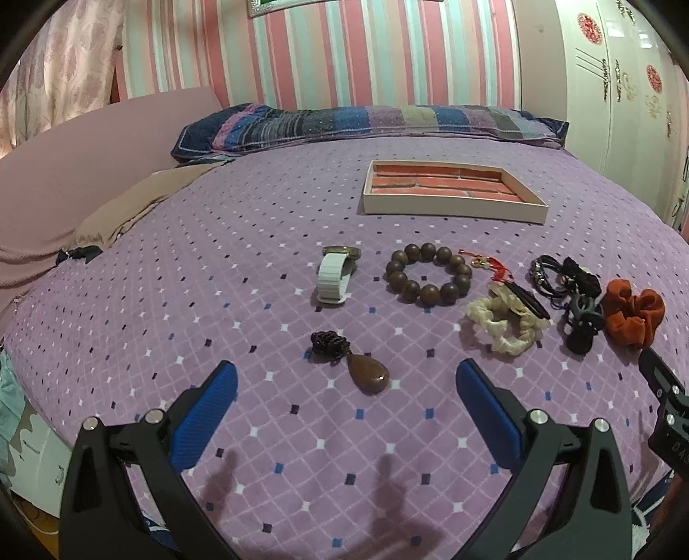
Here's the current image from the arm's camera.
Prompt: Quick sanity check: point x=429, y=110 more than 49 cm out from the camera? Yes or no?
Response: yes

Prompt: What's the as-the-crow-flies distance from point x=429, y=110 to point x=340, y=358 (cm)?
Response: about 130.5 cm

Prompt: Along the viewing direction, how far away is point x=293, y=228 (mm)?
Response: about 408 mm

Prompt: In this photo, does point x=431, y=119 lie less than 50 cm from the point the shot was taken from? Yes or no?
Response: no

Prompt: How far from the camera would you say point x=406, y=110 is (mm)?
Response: about 1069 mm

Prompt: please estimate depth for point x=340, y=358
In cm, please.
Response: about 21.3 cm

